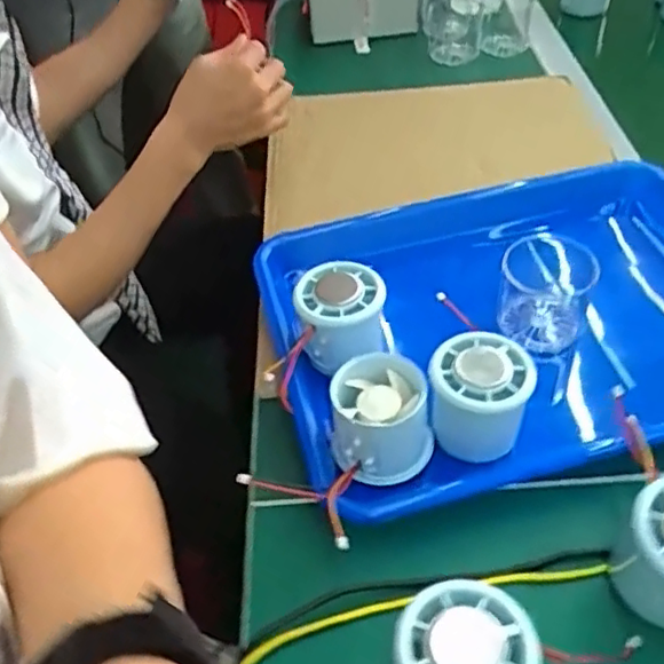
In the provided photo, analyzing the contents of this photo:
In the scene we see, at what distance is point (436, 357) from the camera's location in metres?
0.40

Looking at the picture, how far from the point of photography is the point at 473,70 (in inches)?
32.24

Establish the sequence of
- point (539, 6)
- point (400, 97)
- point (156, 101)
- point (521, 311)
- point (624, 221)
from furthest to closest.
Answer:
point (156, 101)
point (539, 6)
point (400, 97)
point (624, 221)
point (521, 311)

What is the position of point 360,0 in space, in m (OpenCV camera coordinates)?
(0.030, -0.358, 0.770)

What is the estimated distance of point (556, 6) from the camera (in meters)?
0.84

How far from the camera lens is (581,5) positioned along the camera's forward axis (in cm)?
85.5

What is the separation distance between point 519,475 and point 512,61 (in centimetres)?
54.2

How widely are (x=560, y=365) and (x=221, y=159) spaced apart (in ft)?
1.28

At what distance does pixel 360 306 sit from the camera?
440 millimetres

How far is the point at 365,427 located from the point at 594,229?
294 millimetres

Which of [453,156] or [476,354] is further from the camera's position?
[453,156]

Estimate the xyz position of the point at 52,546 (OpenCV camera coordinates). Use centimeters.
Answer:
(-12.5, 9.6, 32.5)

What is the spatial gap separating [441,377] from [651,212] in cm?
24.8

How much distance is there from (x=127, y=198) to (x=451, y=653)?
0.43m

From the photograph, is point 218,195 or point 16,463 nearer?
point 16,463

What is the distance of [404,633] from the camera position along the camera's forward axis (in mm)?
304

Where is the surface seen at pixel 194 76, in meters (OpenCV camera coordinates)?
(-0.114, -0.212, 0.593)

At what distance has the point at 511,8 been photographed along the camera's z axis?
83.2 centimetres

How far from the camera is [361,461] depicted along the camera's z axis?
0.40m

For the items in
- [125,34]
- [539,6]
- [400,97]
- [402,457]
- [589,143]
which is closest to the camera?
[402,457]

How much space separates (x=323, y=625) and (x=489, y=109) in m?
0.56

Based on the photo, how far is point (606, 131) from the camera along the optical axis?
670 millimetres

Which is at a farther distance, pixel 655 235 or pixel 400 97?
pixel 400 97
